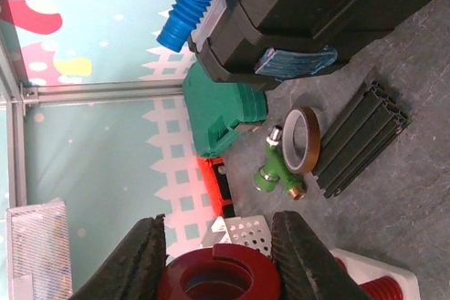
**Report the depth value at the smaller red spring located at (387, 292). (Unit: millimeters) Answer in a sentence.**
I'd estimate 355mm.

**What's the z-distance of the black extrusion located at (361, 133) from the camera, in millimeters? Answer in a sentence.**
It's 386mm away.

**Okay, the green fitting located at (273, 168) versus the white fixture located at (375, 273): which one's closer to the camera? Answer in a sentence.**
The white fixture is closer.

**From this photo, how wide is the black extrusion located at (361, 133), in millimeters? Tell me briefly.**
60mm

